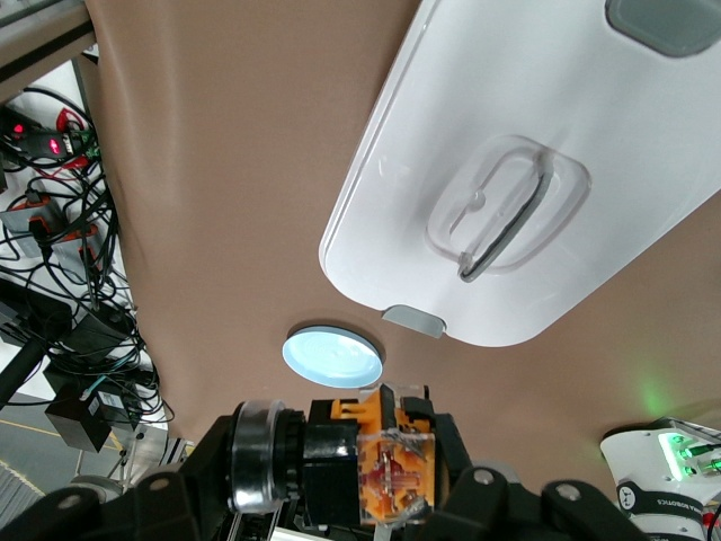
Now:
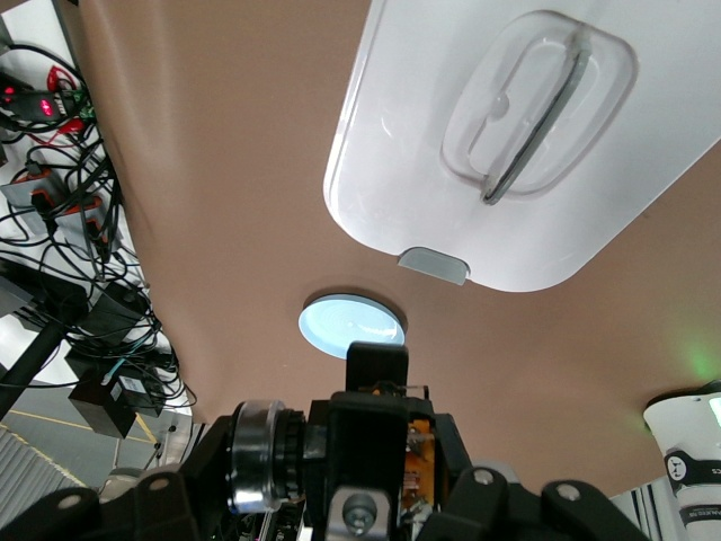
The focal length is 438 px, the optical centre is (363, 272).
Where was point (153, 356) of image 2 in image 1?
[134, 374]
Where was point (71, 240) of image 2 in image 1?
[65, 265]
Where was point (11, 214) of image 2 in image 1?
[7, 239]
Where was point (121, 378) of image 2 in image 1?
[99, 393]
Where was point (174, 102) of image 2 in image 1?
[178, 149]
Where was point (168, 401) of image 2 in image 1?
[145, 417]
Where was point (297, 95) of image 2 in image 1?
[296, 152]
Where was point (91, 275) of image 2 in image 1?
[78, 295]
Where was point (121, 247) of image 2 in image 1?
[112, 271]
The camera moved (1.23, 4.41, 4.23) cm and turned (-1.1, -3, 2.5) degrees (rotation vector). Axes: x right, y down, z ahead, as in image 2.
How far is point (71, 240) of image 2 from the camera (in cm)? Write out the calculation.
Match in image 1: (65, 265)
Lens distortion: small
Corrected for the turn = (65, 265) rotated by (1.1, 3, -2.5) degrees = (97, 269)
Parallax in y = 269 − 240 = 29 px
Pixels from centre = 269 − 272 = -3 px
Depth = (focal length × move down − pixels from centre × move ahead) ÷ parallax = (438 × 4.41 − (-3) × 4.23) ÷ 29 = (1931.58 − (-12.69)) ÷ 29 = 1944.27 ÷ 29 = 67.0 cm
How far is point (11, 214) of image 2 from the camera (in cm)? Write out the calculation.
Match in image 1: (7, 239)
Lens distortion: small
Corrected for the turn = (7, 239) rotated by (1.1, 3, -2.5) degrees = (42, 246)
Parallax in y = 246 − 214 = 32 px
Pixels from centre = 246 − 272 = -26 px
Depth = (focal length × move down − pixels from centre × move ahead) ÷ parallax = (438 × 4.41 − (-26) × 4.23) ÷ 32 = (1931.58 − (-109.98)) ÷ 32 = 2041.56 ÷ 32 = 63.8 cm
